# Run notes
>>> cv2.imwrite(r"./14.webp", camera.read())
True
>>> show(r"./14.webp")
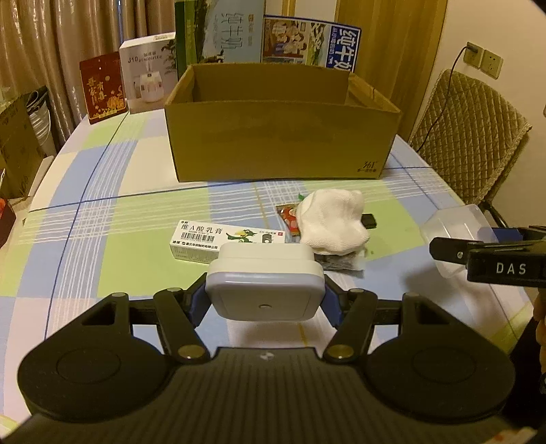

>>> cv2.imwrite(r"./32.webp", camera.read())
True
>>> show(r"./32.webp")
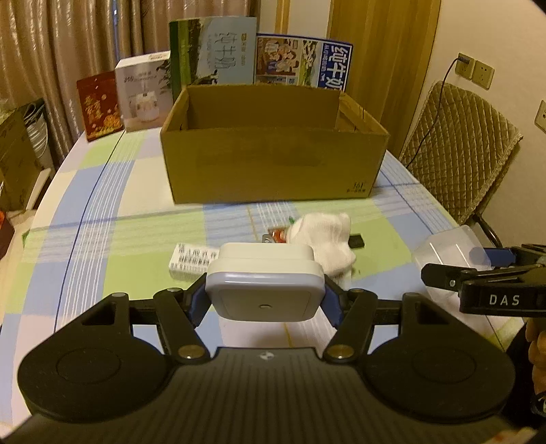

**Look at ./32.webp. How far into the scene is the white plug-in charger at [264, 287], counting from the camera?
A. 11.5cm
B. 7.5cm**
A.

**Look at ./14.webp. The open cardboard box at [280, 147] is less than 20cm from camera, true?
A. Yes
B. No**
B.

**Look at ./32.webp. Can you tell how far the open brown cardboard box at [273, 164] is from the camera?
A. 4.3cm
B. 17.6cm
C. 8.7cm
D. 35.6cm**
D.

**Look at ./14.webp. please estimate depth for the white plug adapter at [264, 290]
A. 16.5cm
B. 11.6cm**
B.

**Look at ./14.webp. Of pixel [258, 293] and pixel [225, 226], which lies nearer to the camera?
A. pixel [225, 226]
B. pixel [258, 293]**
B.

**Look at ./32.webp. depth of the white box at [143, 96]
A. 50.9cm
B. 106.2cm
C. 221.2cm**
A.

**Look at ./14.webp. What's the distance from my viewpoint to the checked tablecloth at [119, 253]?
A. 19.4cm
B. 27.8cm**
B.

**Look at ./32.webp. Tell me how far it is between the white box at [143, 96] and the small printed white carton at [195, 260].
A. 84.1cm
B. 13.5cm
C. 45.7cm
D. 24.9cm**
C.

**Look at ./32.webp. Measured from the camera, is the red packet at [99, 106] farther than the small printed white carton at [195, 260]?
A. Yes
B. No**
A.

